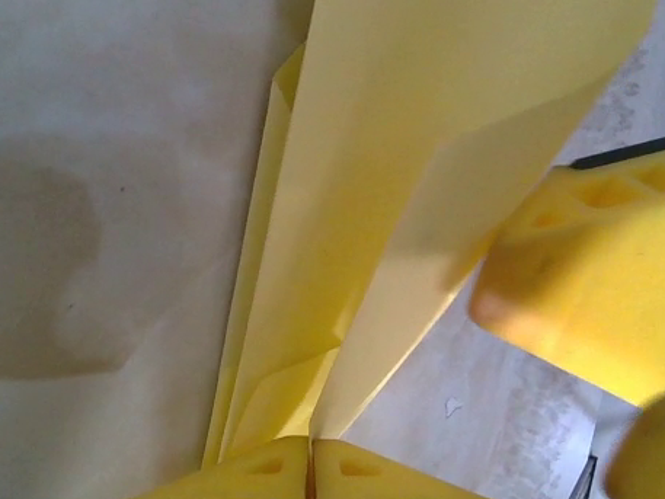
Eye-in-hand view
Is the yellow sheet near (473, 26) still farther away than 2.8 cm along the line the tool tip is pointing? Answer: yes
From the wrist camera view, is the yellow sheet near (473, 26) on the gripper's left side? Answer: no
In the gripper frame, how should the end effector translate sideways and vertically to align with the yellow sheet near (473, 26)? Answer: 3.0 cm right / 6.4 cm up
